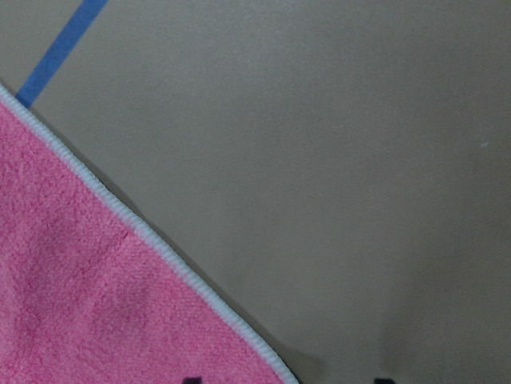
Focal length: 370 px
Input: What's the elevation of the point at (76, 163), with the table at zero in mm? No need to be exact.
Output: 0 mm
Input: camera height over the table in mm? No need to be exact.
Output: 158 mm
